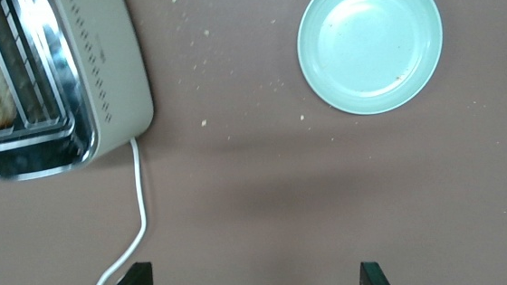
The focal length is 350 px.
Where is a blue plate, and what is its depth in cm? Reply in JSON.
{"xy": [370, 35], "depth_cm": 49.7}
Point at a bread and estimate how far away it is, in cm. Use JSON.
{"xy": [0, 100], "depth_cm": 36.2}
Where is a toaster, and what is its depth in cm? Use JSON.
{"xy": [69, 91], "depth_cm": 35.5}
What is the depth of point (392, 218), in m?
0.57
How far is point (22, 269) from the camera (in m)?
0.62
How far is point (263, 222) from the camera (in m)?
0.58
